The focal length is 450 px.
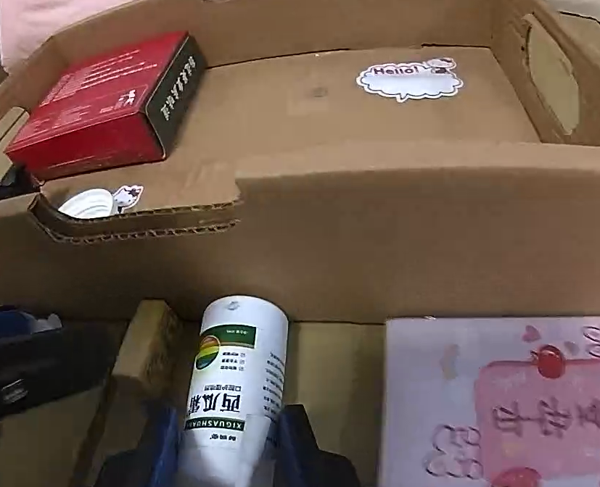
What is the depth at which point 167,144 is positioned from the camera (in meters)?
0.233

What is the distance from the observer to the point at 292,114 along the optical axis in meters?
0.238

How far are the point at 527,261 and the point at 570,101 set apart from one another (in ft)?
0.305

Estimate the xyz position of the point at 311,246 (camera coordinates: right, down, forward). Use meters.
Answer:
(0.003, 0.001, 0.121)

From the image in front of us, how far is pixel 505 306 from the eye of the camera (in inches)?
5.13

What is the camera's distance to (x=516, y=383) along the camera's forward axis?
112 millimetres

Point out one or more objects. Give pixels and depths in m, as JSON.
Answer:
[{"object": "red box", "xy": [105, 109], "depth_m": 0.215}, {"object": "cardboard tray", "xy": [307, 239], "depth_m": 0.119}, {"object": "small tan block", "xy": [151, 344], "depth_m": 0.138}, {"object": "white spray bottle", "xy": [231, 427], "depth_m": 0.107}, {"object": "pink card", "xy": [548, 427], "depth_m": 0.101}]

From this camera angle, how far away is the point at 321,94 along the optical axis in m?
0.246

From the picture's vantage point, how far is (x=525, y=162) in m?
0.093

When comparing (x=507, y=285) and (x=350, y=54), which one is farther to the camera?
(x=350, y=54)

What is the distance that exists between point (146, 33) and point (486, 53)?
0.226 meters

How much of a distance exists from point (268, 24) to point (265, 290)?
20.5cm

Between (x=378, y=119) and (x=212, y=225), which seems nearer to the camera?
(x=212, y=225)

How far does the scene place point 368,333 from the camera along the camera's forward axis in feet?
0.489

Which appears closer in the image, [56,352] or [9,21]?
[56,352]

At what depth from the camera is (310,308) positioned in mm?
146

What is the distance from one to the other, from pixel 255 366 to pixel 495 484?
0.241ft

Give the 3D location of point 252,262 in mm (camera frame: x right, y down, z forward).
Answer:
(-14, 6, 129)
